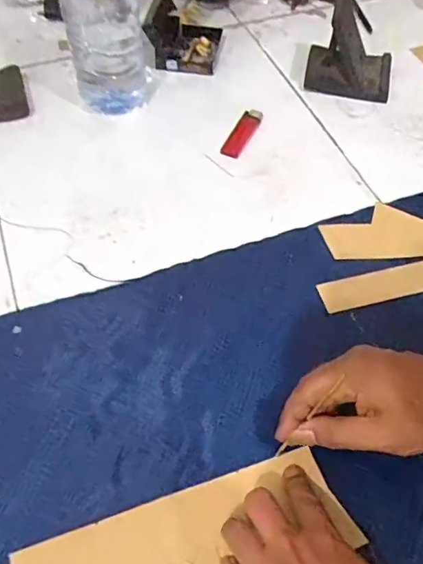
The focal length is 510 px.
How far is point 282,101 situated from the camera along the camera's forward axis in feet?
2.196

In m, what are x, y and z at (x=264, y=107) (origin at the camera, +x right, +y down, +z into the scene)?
(0.067, -0.221, 0.654)

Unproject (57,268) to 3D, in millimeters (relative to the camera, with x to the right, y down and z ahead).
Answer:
(-154, -13, 508)

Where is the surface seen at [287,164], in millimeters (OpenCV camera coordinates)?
(89, -138, 603)

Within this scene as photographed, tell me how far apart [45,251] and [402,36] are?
2.066 feet

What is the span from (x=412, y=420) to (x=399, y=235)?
259 mm

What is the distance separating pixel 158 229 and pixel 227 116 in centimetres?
19.3

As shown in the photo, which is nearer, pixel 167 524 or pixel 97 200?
pixel 167 524

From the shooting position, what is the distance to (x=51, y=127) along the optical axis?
2.091ft

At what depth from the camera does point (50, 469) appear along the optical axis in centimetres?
40.1

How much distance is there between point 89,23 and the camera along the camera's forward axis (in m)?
0.574

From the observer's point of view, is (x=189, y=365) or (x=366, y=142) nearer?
(x=189, y=365)

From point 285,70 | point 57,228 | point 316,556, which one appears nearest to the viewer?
point 316,556

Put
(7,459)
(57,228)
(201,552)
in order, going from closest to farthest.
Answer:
1. (201,552)
2. (7,459)
3. (57,228)

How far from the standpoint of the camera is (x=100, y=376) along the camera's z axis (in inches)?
17.57

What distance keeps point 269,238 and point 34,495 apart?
12.84 inches

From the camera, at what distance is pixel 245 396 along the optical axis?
1.433 ft

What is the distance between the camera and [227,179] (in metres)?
0.587

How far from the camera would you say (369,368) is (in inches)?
13.93

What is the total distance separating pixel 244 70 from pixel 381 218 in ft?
0.997

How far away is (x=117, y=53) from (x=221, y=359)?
383 millimetres

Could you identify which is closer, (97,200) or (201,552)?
(201,552)

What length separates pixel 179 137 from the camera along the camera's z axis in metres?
0.618
